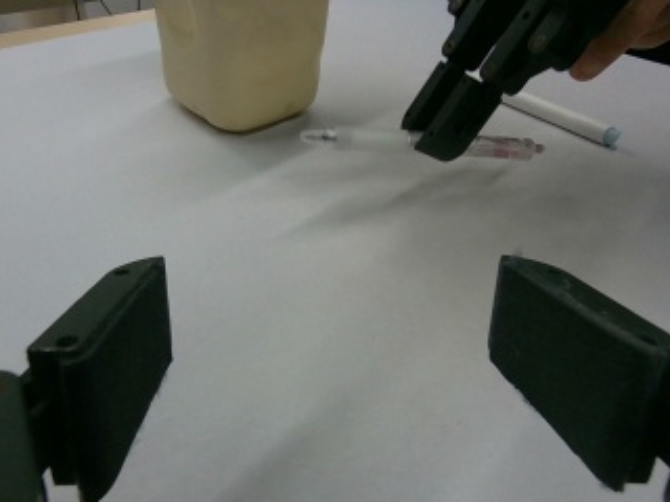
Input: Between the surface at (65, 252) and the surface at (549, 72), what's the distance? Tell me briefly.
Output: 16.7 inches or so.
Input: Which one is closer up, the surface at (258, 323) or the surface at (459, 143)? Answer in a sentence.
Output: The surface at (258, 323) is nearer.
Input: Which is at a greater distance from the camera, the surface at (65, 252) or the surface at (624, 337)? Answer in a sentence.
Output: It would be the surface at (65, 252).
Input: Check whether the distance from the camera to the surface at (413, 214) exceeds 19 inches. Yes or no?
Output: no
